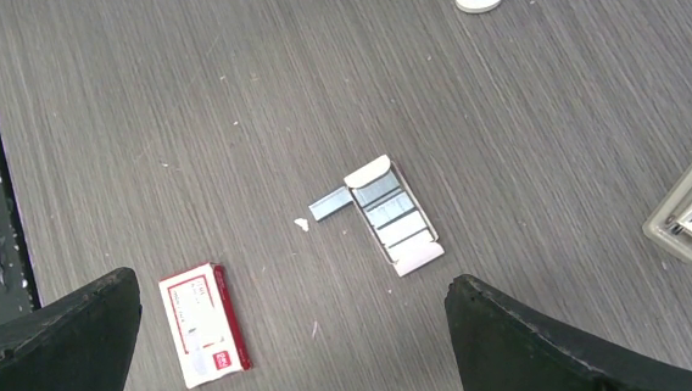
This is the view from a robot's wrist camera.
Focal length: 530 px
What's the distance to the surface at (197, 116) from the camera position, in m? Answer: 0.355
What's the distance to the surface at (128, 297) from the camera position, in m? Answer: 0.135
What's the distance to the surface at (654, 37) from the camera position, in m? Answer: 0.326
What's the distance to the surface at (564, 227) from the camera position, in m? Answer: 0.310
